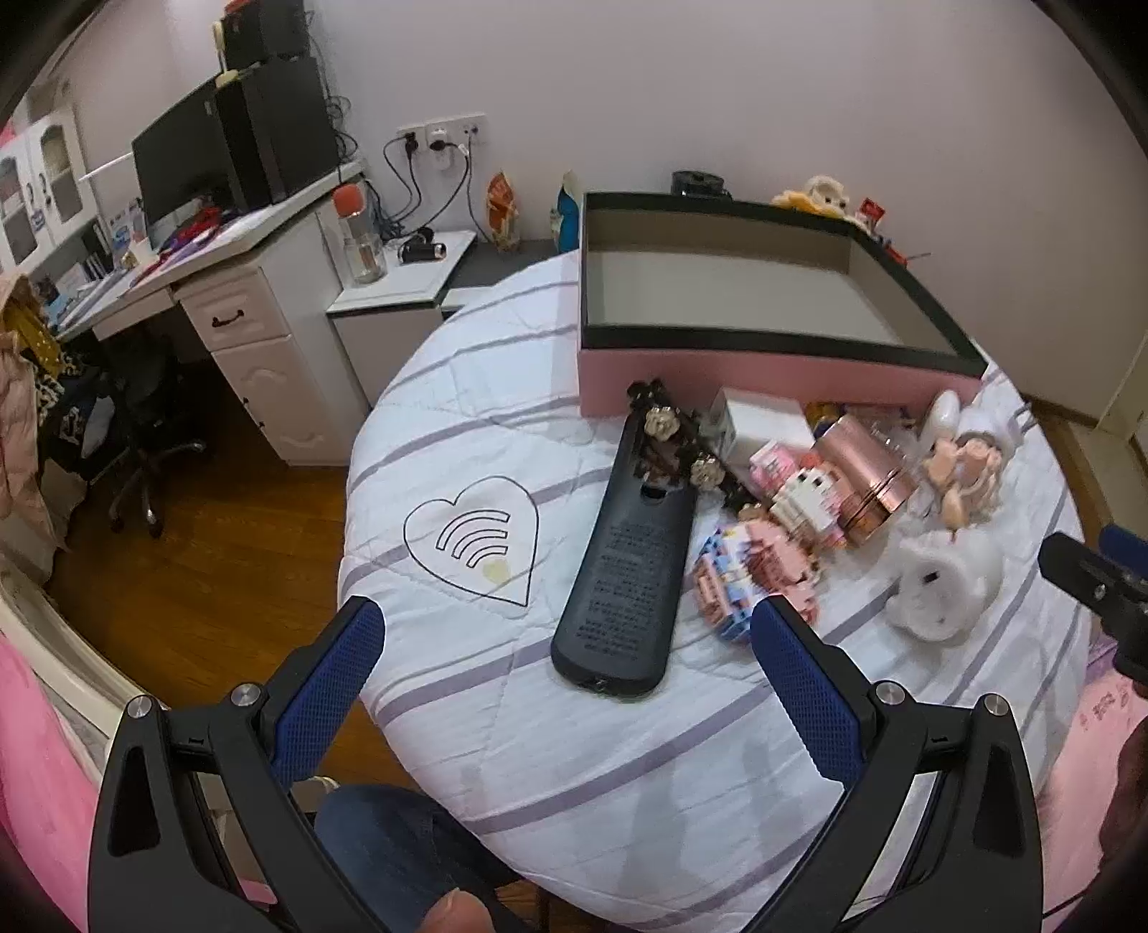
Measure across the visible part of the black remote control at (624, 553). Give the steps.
Physical size: about 4.1 cm
Endpoints: (589, 542), (682, 573)
Size in pixels = sqrt((682 - 589)^2 + (573 - 542)^2) = 98 px
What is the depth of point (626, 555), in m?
0.18
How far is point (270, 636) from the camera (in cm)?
85.9
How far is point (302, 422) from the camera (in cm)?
101.6
